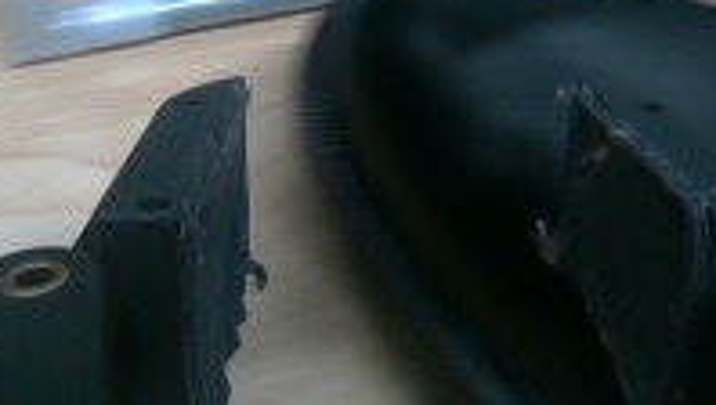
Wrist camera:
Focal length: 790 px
Operator: Does the camera see pixel x=204, y=142 at a greater distance than pixel x=37, y=150?
1. No
2. Yes
Robot: 1.
Operator: Measure how much further back pixel x=229, y=19 is relative to pixel x=34, y=287.
1. 241 mm
2. 60 mm
3. 121 mm
Robot: 3.
Operator: How far is pixel x=37, y=150 to pixel x=229, y=19?
1. 56 mm
2. 123 mm
3. 83 mm
4. 183 mm
Robot: 1.
Operator: How far apart are pixel x=34, y=287 and pixel x=685, y=327 in real space, point to point?
1. 15 mm
2. 38 mm
3. 23 mm
4. 61 mm
Robot: 4.
Operator: I want to know how far pixel x=685, y=327 is from the camera.
1. 77 mm
2. 48 mm
Robot: 1.
Operator: Pixel x=168, y=341 or pixel x=70, y=164, farther from camera?
1. pixel x=70, y=164
2. pixel x=168, y=341
Robot: 1.
Operator: Using depth, how far is pixel x=168, y=341 from pixel x=70, y=164?
1. 102 mm
2. 153 mm
Robot: 1.
